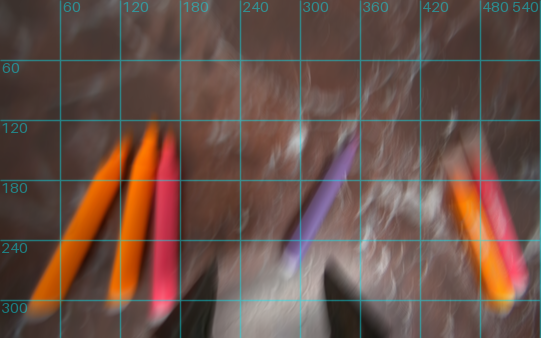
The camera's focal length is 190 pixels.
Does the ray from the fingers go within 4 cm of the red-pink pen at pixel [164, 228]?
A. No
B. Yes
A.
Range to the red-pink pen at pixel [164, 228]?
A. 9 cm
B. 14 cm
B.
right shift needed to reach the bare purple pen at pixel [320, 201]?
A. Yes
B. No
A.
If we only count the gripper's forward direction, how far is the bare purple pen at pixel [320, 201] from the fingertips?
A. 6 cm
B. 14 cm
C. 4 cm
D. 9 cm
A.
